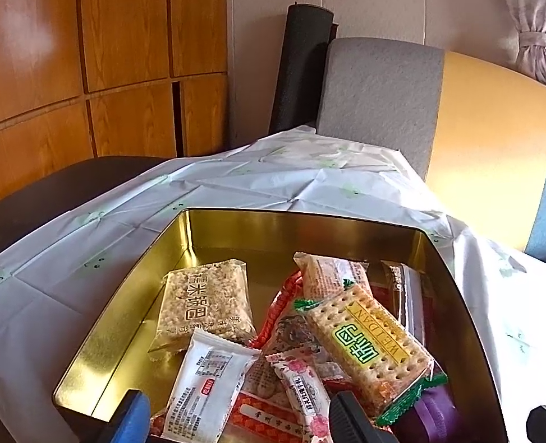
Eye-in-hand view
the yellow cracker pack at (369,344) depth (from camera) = 20.7 cm
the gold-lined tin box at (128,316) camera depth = 26.2 cm
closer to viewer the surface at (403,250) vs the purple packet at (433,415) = the purple packet at (433,415)
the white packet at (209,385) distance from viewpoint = 19.4 cm
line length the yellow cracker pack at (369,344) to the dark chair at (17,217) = 62.2 cm
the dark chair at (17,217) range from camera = 51.5 cm
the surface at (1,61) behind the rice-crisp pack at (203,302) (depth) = 28.5 cm
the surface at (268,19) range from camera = 127.9 cm
